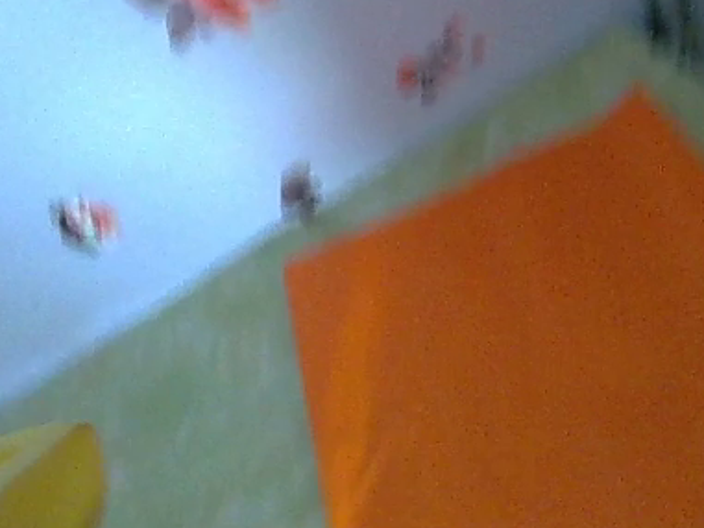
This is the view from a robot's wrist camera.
Operator: Going 14 centimetres along the direction the fingers point: short of the orange paper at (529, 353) still?
Robot: yep
Operator: How far should the hand move laterally to line up with the orange paper (centimetres)? A rough figure will do. Don't use digits.
Robot: right: seven centimetres
